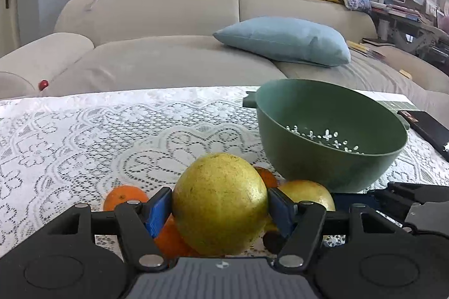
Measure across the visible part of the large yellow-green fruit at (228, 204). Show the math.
Physical size ~ 5.5 cm
Edges: (172, 204), (267, 204)
Apparent size = 267 - 172 = 95 px
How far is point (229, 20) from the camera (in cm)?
110.9
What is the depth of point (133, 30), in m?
1.032
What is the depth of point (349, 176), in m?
0.193
